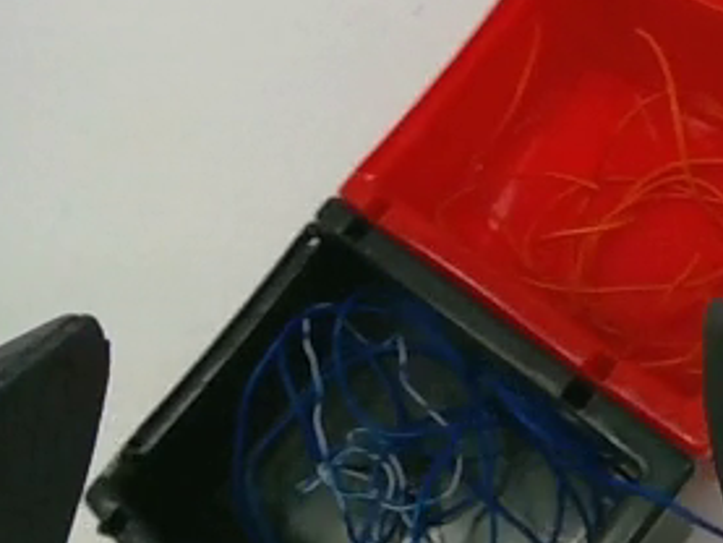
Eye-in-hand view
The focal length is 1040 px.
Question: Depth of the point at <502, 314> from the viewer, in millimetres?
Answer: 283

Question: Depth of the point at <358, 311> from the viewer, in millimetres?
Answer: 371

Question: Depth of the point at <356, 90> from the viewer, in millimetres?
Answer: 448

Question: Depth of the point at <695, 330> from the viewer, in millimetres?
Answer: 331

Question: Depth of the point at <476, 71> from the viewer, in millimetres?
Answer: 376

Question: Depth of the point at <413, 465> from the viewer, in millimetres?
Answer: 346

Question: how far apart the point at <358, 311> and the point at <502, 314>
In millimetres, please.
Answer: 96

